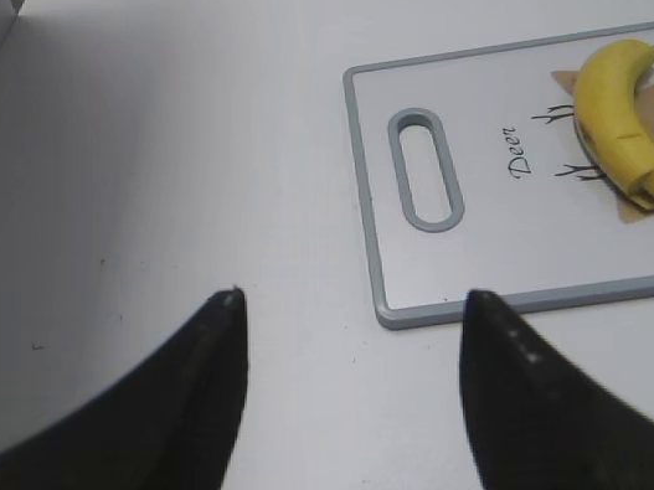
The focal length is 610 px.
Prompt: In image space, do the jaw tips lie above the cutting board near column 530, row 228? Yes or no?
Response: no

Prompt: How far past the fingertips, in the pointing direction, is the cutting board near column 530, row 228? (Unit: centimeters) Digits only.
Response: 24.4

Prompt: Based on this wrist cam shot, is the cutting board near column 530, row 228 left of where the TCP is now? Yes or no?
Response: no

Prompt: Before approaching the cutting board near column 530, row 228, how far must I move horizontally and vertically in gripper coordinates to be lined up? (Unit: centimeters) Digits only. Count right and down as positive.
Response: [11.3, 9.3]

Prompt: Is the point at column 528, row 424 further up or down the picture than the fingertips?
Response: down

